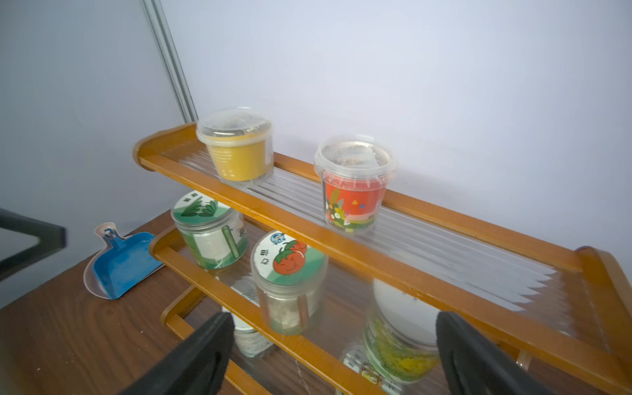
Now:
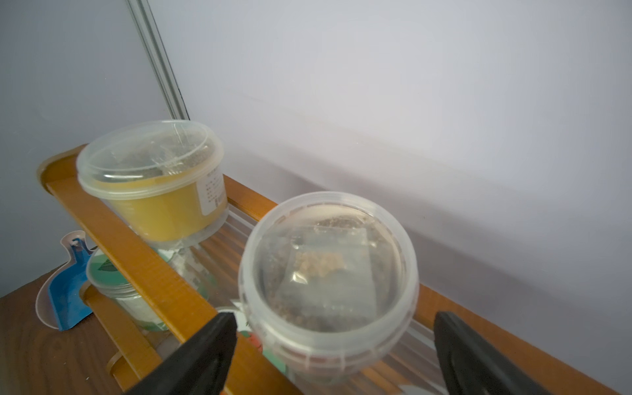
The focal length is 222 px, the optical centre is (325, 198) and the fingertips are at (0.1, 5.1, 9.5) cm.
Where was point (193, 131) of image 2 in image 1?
[254, 112]
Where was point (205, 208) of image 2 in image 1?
[266, 159]
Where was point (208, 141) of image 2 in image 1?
[267, 119]
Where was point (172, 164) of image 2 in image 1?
[251, 128]
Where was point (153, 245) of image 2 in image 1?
[233, 184]
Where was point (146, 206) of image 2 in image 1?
[239, 153]
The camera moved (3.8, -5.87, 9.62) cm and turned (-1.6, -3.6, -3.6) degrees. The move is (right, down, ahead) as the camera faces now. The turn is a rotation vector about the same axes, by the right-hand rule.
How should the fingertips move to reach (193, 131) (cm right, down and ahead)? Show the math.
In image 1: (254, 112)
Lens distortion: small
With the camera's turn undone = (254, 112) rotated by (1.6, 3.6, 3.6) degrees = (274, 102)
Disparity in x = 274 - 193 = 81 px
Pixels from centre = 274 - 325 = -51 px
Depth = (focal length * move right - pixels from centre * move ahead) / disparity = (222 * 3.8 - (-51) * 9.62) / 81 = (843.6 - (-490.62)) / 81 = 1334.22 / 81 = 16.5 cm
Right of the camera ≈ -9.9 cm
Down from the camera ≈ -4.7 cm
From the fingertips = (right, down, depth) - fingertips = (-9.9, -4.7, 16.5) - (0.1, 5.1, 9.5) = (-10.0, -9.8, 7.0) cm
Would the fingertips close on that exact spot? no
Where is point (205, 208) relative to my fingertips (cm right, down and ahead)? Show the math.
In image 1: (266, 159)
Lens distortion: small
With the camera's turn undone = (266, 159) rotated by (1.6, 3.6, 3.6) degrees = (283, 150)
Disparity in x = 283 - 205 = 78 px
Pixels from centre = 283 - 325 = -42 px
Depth = (focal length * move right - pixels from centre * move ahead) / disparity = (222 * 3.8 - (-42) * 9.62) / 78 = (843.6 - (-404.04)) / 78 = 1247.64 / 78 = 16.0 cm
Right of the camera = (x - centre x) * depth / focal length = (205 - 325) * 16.0 / 222 = -8.6 cm
Down from the camera = (y - centre y) * depth / focal length = (208 - 198) * 16.0 / 222 = 0.7 cm
From the fingertips = (right, down, depth) - fingertips = (-8.6, 0.7, 16.0) - (0.1, 5.1, 9.5) = (-8.7, -4.4, 6.5) cm
Would the fingertips close on that exact spot? no
